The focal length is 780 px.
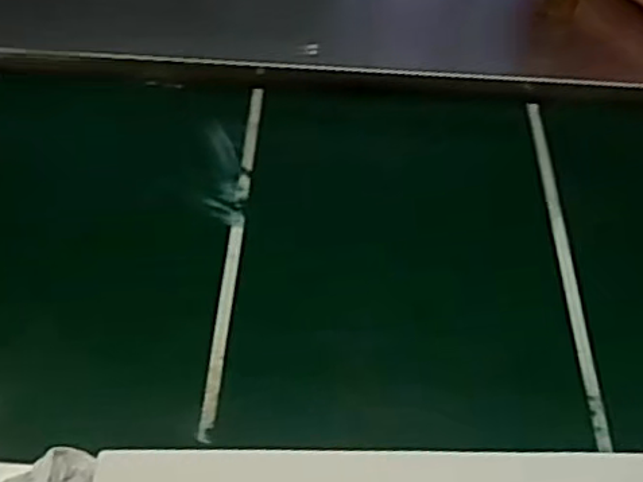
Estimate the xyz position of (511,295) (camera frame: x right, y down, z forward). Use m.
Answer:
(0.170, 0.050, 0.713)

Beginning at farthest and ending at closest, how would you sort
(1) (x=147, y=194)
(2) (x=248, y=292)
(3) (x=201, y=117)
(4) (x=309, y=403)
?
1. (3) (x=201, y=117)
2. (1) (x=147, y=194)
3. (2) (x=248, y=292)
4. (4) (x=309, y=403)

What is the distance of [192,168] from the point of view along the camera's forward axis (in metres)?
0.800

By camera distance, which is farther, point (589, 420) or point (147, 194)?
point (147, 194)

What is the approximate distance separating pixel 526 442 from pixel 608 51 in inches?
22.52

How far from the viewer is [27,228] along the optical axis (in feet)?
2.397

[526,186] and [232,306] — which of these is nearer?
[232,306]

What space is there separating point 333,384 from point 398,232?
169 mm

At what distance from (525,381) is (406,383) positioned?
10.2cm

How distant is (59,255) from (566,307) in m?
0.467

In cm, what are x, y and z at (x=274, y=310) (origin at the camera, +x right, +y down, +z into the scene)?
(-4.2, 6.1, 67.7)

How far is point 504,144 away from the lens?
0.850 metres

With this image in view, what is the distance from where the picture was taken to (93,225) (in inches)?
29.24

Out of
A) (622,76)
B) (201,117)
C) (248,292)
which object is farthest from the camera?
(622,76)

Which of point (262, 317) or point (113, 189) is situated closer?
point (262, 317)

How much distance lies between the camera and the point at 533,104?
2.937 feet

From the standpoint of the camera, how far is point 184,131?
2.743ft

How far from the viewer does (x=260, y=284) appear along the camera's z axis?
0.695 metres

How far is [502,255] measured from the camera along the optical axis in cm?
73.9

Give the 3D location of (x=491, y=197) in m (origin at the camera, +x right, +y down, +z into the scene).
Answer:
(0.167, -0.043, 0.783)

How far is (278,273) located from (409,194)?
17.0cm

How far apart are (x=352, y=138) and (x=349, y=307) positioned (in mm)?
248

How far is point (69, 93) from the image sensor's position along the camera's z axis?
0.872 m
